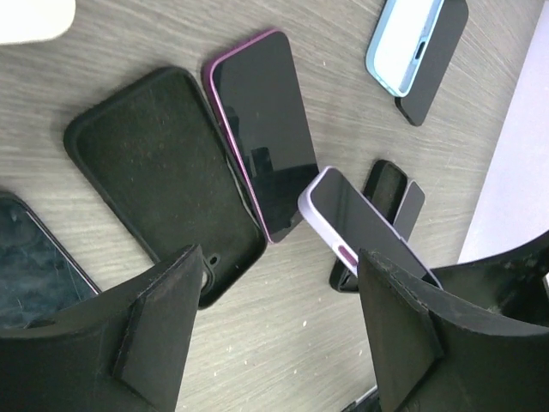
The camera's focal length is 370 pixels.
[request] Is the spot at pixel column 430, row 184 nearer than 30 centimetres to the camera or not?
[reply] No.
[request] For the spot at pixel column 289, row 96 and the spot at pixel column 6, row 321, whose distance to the camera is larger?
[reply] The spot at pixel column 289, row 96.
[request] how far away is the spot at pixel column 260, row 292 from the spot at pixel column 46, row 184
In centimetres, please. A rough figure will do.
[reply] 19 centimetres.
[request] I'd like the distance from the camera to the spot at pixel column 260, row 292. In centimetres, please. A rough figure will do.
[reply] 32 centimetres.
[request] How far does the spot at pixel column 107, row 174 lie from the point of view of this shot? In centimetres, please. A rough figure will do.
[reply] 19 centimetres.
